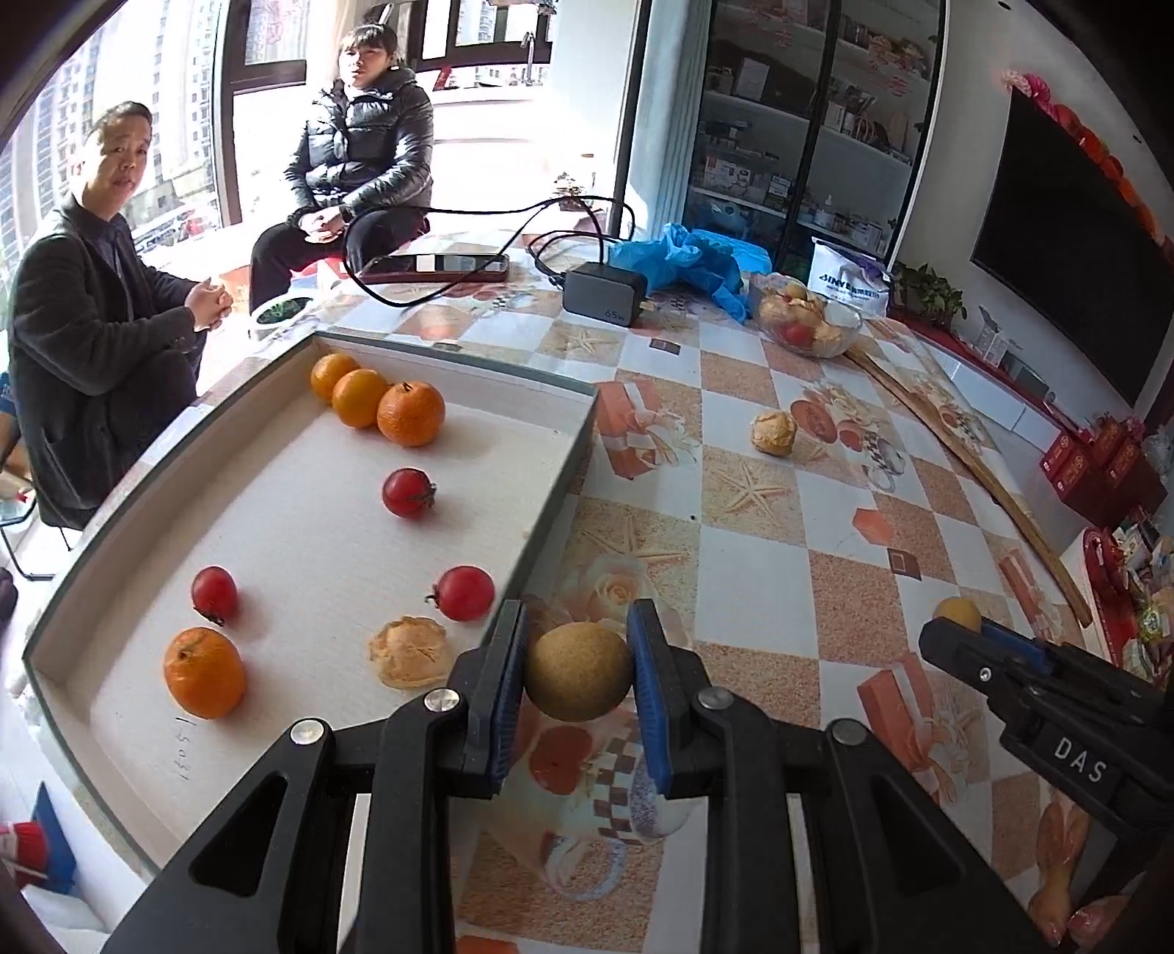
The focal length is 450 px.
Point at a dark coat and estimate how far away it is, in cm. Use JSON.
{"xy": [365, 153], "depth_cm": 90.8}
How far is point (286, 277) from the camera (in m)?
1.069
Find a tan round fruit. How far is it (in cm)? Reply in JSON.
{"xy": [577, 667], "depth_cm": 10.0}
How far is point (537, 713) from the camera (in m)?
0.154
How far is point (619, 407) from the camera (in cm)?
28.5
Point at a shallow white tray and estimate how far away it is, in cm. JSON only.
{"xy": [271, 492], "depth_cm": 20.5}
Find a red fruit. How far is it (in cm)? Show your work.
Pixel: (409, 492)
Opposite edges: (387, 509), (428, 477)
Size in pixels = √((428 - 387)² + (509 - 477)²) = 52 px
Real size ≈ 2.4 cm
Depth = focal length × real size / size in pixels = 450 × 2.4 / 52 = 20.8 cm
